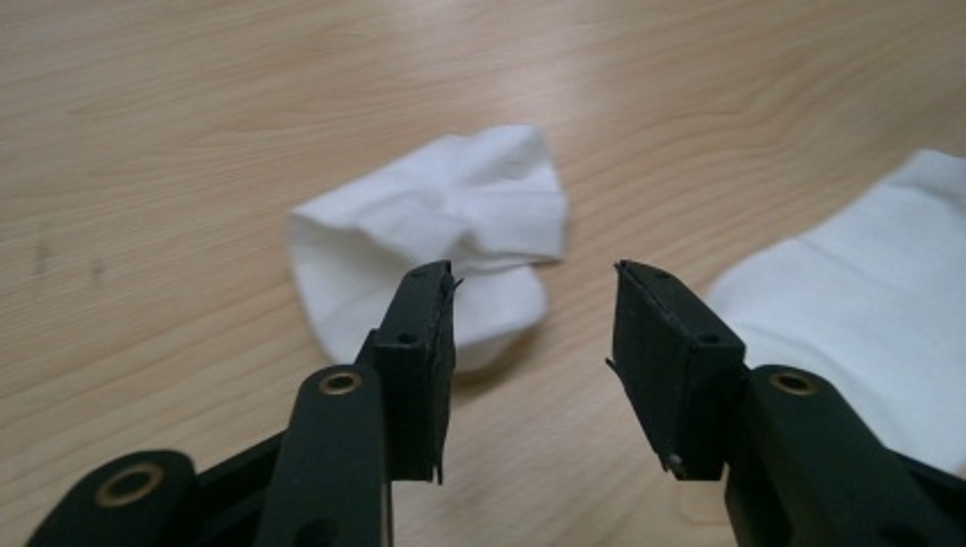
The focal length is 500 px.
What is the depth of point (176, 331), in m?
0.17
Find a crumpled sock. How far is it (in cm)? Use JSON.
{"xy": [440, 233], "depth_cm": 15.9}
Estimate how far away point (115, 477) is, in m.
0.05
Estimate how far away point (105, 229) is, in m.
0.20
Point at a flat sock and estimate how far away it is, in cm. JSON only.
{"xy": [866, 308], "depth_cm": 17.1}
